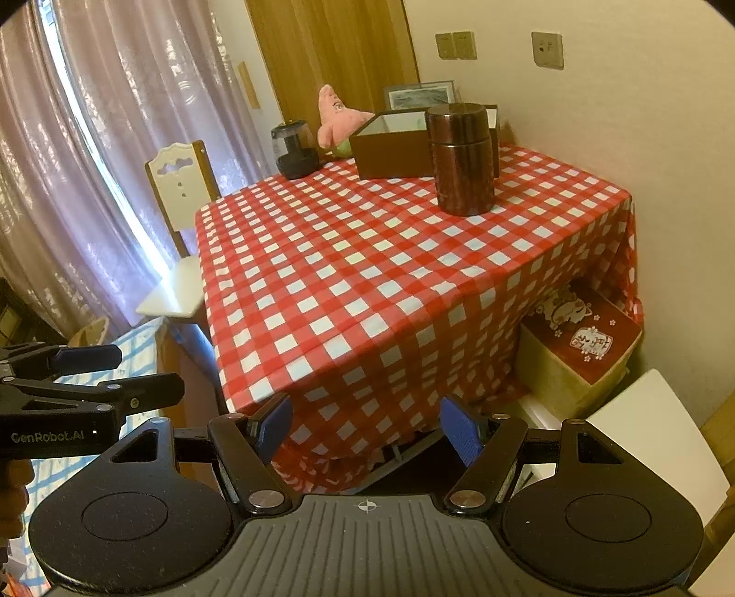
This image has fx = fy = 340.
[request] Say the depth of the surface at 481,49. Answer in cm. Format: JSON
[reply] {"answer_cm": 68.1}
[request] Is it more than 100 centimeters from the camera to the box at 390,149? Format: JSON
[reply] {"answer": false}
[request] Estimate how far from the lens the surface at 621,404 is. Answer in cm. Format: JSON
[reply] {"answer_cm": 55.5}
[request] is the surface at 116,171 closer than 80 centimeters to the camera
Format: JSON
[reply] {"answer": false}
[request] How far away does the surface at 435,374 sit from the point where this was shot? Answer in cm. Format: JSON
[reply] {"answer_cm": 55.4}
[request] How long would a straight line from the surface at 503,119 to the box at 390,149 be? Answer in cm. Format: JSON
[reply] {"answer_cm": 37.7}
